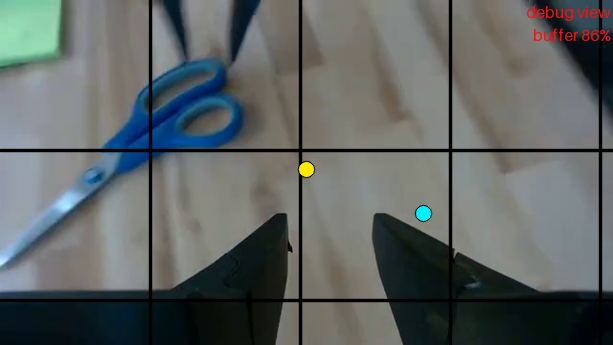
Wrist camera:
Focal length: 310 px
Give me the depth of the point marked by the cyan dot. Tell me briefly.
That's 200 millimeters.
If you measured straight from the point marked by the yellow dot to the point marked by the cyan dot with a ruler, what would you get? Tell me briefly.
Looks like 82 millimeters.
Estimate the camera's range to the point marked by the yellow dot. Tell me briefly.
212 millimeters or so.
